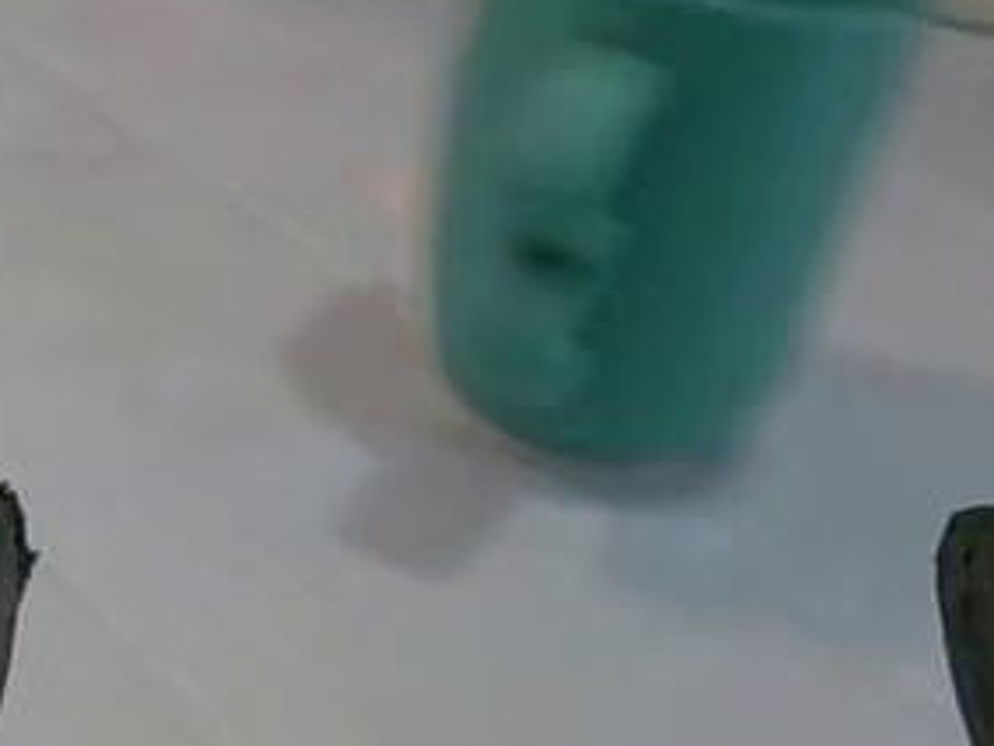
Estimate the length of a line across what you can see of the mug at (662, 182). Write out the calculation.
Actual size ≈ 7.0 cm
Edges: (447, 129), (838, 226)
Size in the image = √((838 − 447)² + (226 − 129)²) = 403 px
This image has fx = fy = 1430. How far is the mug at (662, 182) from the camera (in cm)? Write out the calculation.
Depth = focal length × actual size / size in the image = 1430 × 7.0 / 403 = 24.8 cm
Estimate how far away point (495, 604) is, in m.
0.242
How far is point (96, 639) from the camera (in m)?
0.220
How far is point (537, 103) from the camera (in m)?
0.225
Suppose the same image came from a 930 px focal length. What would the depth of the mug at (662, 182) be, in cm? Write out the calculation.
Depth = focal length × actual size / size in the image = 930 × 7.0 / 403 = 16.2 cm
